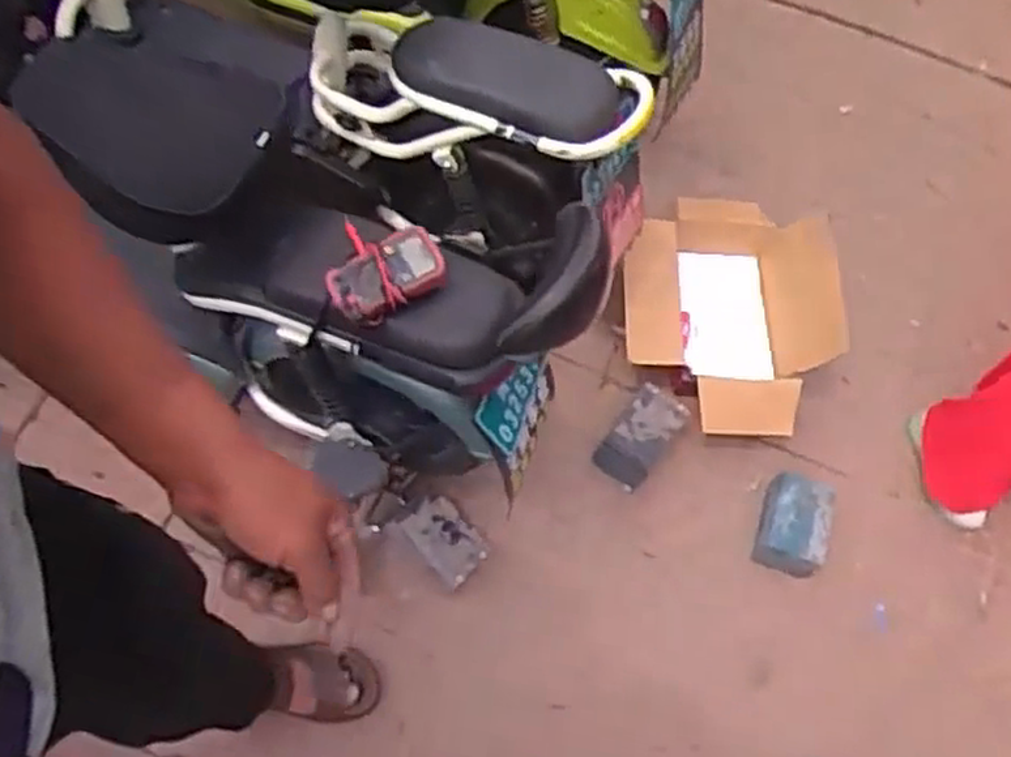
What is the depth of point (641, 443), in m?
1.651
